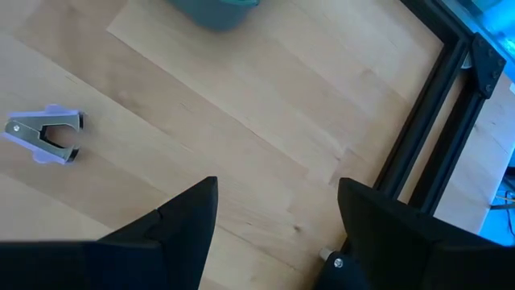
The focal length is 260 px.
### Where is the purple staple remover left-right relative to the gripper fingers, and how far? Answer in a sentence.
Lining my fingers up with the purple staple remover takes a sideways move of 186 mm to the left.

### Should the jaws be shifted right to match up with the teal bin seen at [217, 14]? Write 1 for yes and 0 for no.
0

### How far ahead of your fingertips is the purple staple remover, counting only the way the gripper faces? Answer in a sentence.
Along where the gripper points, the separation between its tips and the purple staple remover is 95 mm.

### How much reach is still needed along the approach axis to get level with the teal bin? Answer in a sentence.
The forward distance from the fingertips along the tool axis to the teal bin is 135 mm.

### To have my jaws aim straight at the teal bin, which way in my camera view: up or down? Answer in a sentence.
In the wrist camera frame, the gripper points at the teal bin by going up.

